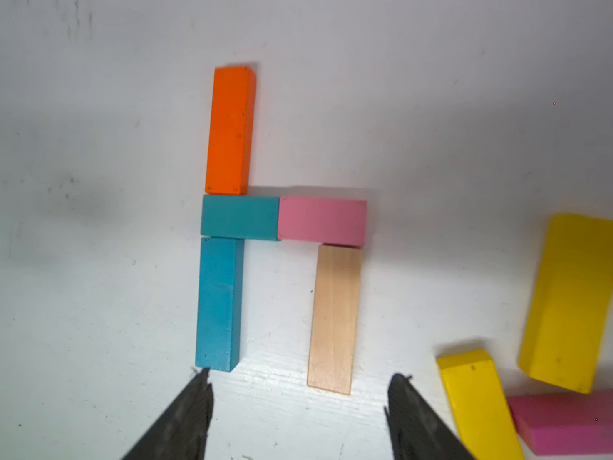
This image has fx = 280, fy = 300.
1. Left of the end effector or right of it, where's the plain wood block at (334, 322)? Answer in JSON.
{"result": "right"}
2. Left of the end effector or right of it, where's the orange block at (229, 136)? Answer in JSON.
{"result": "left"}
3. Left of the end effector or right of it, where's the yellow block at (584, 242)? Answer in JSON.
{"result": "right"}
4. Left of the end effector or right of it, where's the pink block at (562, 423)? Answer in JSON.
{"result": "right"}
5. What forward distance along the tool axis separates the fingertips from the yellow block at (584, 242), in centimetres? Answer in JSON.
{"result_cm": 7.8}
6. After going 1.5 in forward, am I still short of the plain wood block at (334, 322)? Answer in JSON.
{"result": true}
